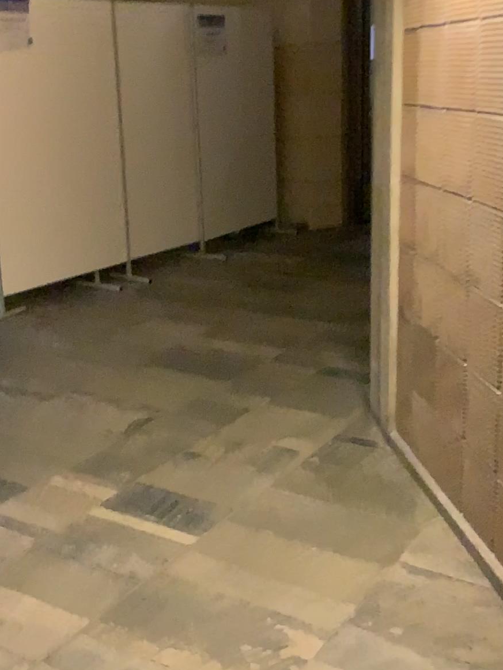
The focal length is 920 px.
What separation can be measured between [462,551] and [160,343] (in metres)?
2.42

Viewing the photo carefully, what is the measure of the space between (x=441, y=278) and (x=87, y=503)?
1.43m

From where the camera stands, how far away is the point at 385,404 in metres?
3.72

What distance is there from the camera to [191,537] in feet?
9.71

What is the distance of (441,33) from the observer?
2.88 meters

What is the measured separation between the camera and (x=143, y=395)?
4184 millimetres

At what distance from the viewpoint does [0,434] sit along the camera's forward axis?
378 cm

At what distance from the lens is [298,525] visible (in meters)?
3.03

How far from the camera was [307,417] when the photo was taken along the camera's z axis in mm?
3907

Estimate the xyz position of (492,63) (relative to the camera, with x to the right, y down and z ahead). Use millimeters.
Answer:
(653, -735, 2488)

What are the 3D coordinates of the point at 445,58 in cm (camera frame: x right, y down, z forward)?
(60, -86, 286)

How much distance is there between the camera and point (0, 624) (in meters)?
2.51

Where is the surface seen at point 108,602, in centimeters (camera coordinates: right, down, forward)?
(-40, 76, 261)

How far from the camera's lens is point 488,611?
2554mm
